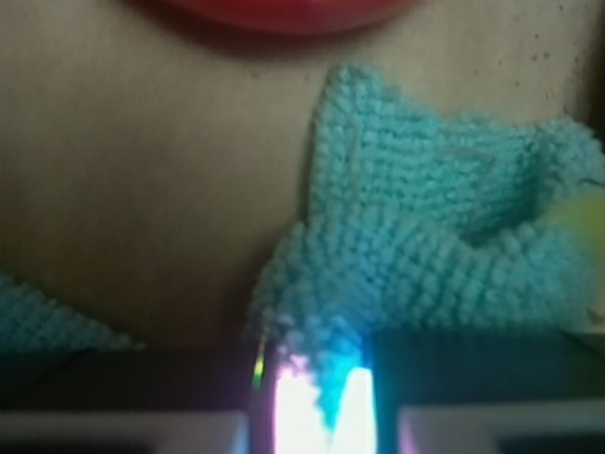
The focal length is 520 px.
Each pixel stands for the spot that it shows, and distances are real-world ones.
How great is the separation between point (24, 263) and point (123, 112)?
2.4cm

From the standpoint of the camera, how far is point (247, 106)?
7.0 centimetres

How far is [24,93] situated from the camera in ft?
0.208

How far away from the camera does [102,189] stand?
0.068 metres

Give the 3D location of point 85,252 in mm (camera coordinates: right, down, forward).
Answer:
(-29, 3, 69)

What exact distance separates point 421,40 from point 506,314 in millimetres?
40

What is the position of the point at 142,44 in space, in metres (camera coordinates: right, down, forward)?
(-0.021, -0.024, 0.066)

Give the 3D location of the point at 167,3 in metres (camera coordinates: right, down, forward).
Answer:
(-0.018, -0.029, 0.065)

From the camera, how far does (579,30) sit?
0.078m

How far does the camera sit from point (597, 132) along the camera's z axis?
0.270 feet

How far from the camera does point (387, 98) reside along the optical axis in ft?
0.234

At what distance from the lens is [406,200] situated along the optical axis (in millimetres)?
74

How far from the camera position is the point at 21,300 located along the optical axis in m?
0.064

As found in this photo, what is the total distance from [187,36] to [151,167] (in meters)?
0.018

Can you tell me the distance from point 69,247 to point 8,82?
22mm

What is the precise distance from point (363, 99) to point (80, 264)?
4.4 centimetres

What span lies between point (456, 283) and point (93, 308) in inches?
1.90

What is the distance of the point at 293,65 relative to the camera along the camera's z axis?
0.231 feet
